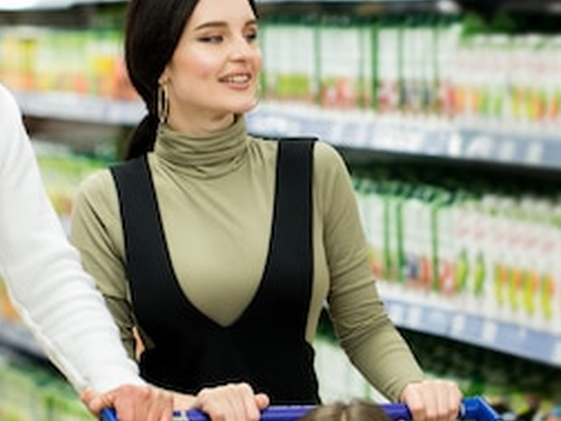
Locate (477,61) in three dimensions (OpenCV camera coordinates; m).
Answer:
(0.49, -0.37, 5.50)

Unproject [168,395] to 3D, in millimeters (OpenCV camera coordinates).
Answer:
(-148, 243, 2875)

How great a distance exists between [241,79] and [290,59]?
9.48 feet

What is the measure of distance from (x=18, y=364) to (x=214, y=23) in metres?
5.01

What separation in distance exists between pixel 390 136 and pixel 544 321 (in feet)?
2.41

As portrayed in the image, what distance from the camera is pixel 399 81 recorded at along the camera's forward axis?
5.82 m

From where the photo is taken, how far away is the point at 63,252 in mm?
2963

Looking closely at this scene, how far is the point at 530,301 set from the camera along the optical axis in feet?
17.4

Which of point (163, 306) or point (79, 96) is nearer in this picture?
point (163, 306)

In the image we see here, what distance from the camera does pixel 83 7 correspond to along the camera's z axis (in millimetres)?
9033

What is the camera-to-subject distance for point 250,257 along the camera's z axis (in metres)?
3.38

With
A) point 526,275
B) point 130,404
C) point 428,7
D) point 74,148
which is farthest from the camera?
point 74,148

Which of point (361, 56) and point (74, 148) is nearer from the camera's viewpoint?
point (361, 56)

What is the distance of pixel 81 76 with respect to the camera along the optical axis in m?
7.74

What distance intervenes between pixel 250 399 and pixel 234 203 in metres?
0.61

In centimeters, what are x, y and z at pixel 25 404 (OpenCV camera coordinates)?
(-92, 70, 786)

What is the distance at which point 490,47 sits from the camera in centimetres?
544

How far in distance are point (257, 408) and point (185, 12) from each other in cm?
75

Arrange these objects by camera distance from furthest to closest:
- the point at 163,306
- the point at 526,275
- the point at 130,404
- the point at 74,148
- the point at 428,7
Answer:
1. the point at 74,148
2. the point at 428,7
3. the point at 526,275
4. the point at 163,306
5. the point at 130,404

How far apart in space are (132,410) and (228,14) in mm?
780

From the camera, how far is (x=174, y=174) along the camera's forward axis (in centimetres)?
346

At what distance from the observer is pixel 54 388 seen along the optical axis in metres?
7.62

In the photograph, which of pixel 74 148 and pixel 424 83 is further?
pixel 74 148
